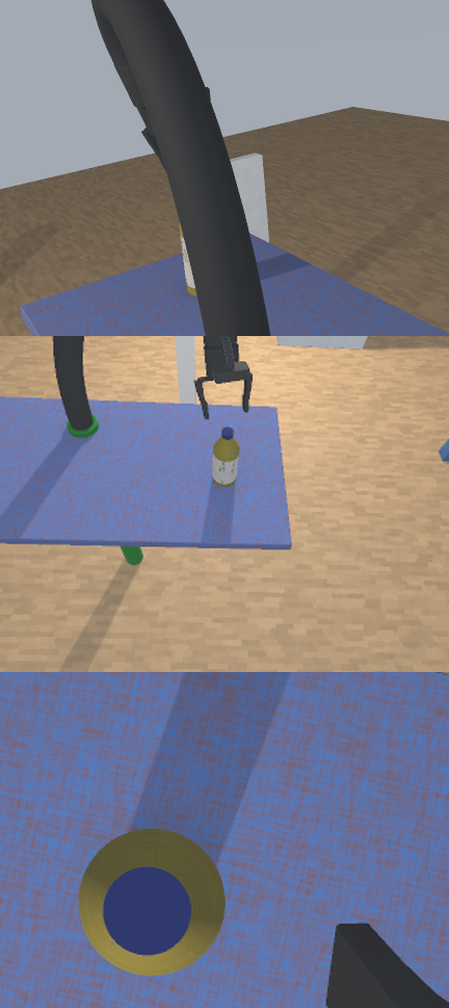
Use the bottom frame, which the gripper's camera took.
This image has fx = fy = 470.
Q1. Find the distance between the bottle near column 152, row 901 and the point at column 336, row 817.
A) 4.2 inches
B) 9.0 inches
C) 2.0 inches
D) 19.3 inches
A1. B) 9.0 inches

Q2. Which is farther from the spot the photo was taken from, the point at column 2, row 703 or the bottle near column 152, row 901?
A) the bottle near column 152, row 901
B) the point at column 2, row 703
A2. B) the point at column 2, row 703

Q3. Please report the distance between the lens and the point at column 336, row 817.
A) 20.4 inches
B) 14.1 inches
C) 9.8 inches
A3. B) 14.1 inches

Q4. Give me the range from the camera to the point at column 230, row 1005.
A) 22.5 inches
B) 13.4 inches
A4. B) 13.4 inches

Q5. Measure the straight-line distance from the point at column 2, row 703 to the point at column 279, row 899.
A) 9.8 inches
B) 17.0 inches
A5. A) 9.8 inches

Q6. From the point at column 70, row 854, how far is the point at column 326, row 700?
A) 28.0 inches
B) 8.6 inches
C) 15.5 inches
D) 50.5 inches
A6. B) 8.6 inches

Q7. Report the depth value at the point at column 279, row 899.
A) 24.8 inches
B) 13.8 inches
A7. B) 13.8 inches

